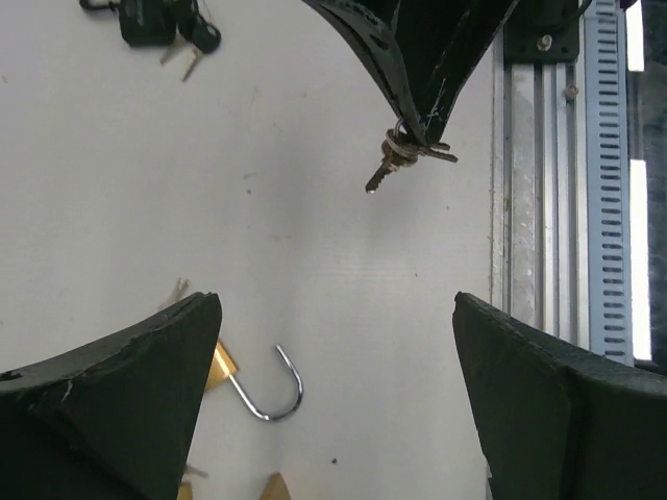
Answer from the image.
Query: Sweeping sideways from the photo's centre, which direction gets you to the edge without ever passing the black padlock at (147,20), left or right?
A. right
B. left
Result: A
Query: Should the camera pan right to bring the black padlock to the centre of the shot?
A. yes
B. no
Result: B
